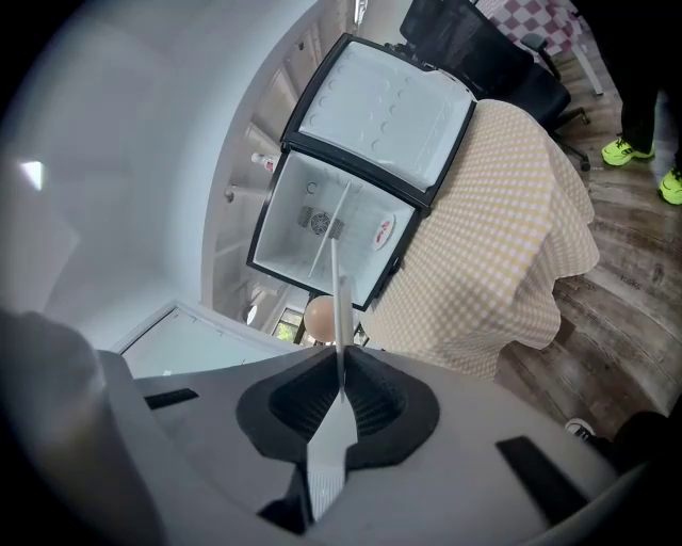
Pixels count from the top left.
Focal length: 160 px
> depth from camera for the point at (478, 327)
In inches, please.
8.6 in
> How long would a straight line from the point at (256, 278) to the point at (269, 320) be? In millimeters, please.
1162 mm
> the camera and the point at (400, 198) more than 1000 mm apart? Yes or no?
No
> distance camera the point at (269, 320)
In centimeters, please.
368.2 cm
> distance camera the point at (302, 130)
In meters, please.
0.335 m
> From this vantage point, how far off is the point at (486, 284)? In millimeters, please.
223 mm
